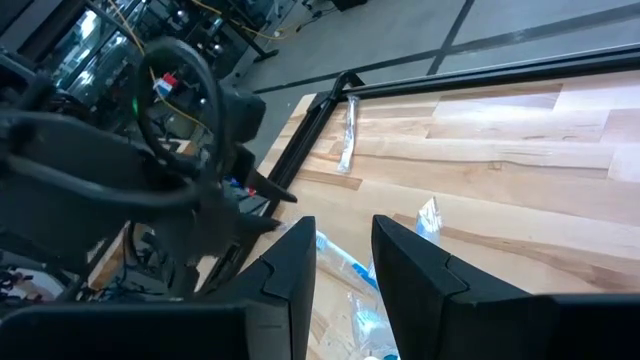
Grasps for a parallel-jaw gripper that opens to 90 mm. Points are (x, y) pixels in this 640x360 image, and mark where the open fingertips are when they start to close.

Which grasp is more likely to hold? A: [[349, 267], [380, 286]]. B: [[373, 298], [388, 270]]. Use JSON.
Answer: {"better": "A", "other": "slips"}

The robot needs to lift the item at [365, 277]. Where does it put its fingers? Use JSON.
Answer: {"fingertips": [[347, 267], [379, 290]]}

